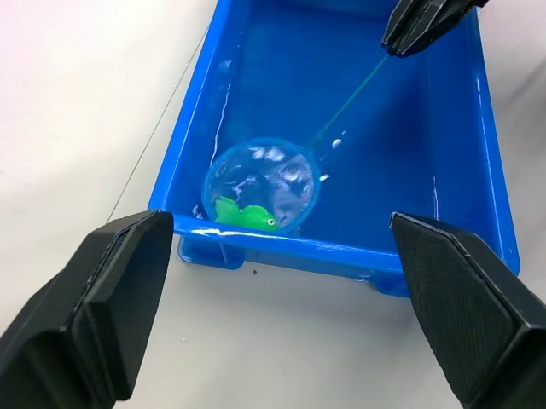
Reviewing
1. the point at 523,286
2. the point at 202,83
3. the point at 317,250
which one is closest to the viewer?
the point at 523,286

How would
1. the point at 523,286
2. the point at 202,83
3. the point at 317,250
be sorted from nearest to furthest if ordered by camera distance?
the point at 523,286, the point at 317,250, the point at 202,83

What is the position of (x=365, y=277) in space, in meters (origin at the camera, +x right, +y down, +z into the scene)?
(0.068, 0.053, 0.238)

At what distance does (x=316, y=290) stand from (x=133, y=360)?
0.607 ft

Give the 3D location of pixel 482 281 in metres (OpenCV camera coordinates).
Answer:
(0.040, 0.015, 0.062)

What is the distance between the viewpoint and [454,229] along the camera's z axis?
74 millimetres

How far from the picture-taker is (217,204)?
214 millimetres

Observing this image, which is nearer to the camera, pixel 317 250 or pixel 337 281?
pixel 317 250

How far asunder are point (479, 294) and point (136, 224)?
73 millimetres

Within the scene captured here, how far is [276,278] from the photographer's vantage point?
245 mm

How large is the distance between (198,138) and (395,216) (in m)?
0.160

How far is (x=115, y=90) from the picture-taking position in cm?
33.1

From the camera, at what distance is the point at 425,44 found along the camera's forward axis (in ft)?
0.635

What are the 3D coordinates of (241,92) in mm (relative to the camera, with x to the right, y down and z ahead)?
(-25, -100, 301)

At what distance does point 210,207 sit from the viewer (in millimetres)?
214

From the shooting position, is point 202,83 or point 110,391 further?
point 202,83

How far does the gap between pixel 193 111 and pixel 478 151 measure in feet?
0.584

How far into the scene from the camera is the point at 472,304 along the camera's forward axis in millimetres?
64

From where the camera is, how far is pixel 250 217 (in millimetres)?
209

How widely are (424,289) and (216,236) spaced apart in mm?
111

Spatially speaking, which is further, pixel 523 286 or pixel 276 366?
pixel 276 366

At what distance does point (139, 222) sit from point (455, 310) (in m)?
0.072

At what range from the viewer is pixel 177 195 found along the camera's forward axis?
20.0cm
